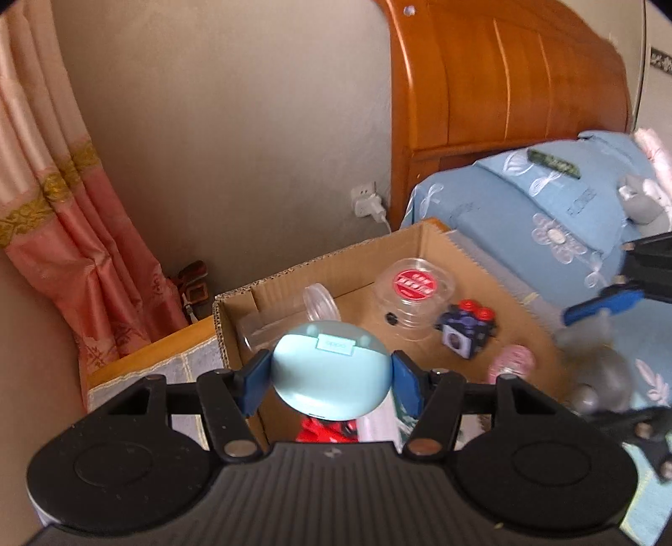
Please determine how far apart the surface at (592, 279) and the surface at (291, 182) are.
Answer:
80.2cm
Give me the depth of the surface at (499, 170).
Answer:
71.5cm
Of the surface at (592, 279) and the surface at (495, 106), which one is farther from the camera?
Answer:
The surface at (495, 106)
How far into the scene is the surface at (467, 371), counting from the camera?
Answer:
26.9cm
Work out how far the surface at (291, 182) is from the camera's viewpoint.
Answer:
85.3cm
